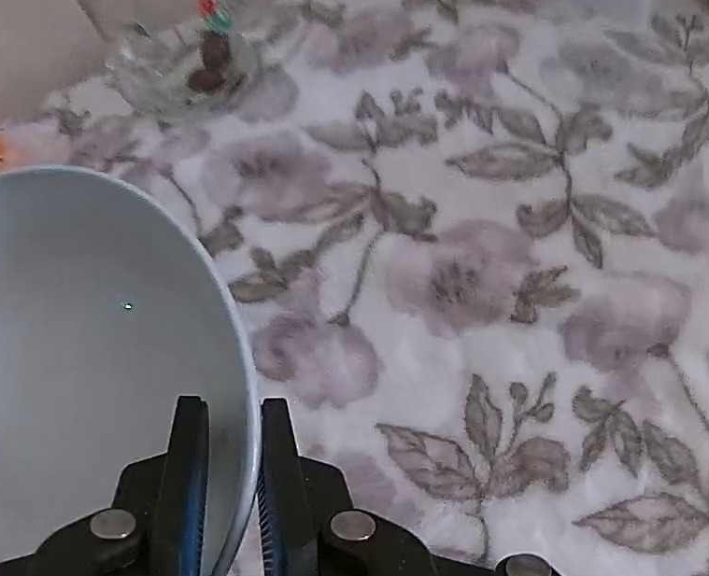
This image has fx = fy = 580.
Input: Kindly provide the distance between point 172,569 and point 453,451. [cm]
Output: 17.6 cm
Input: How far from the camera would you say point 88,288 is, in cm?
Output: 13.1 cm
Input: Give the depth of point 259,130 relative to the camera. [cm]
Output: 33.7 cm
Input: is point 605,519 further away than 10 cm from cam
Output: yes
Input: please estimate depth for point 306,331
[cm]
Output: 27.0 cm
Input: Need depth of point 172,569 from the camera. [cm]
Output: 6.9 cm
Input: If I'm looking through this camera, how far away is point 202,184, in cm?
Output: 32.7 cm
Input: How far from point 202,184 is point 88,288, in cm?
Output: 20.7 cm
